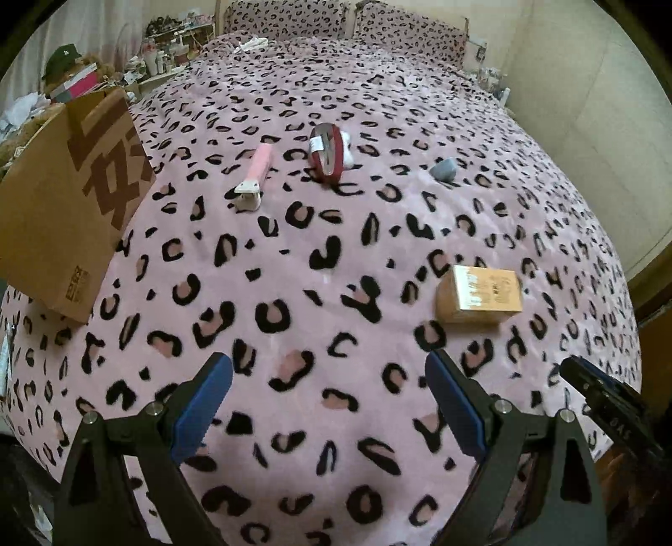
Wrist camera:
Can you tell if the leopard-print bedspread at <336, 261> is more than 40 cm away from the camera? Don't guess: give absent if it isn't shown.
No
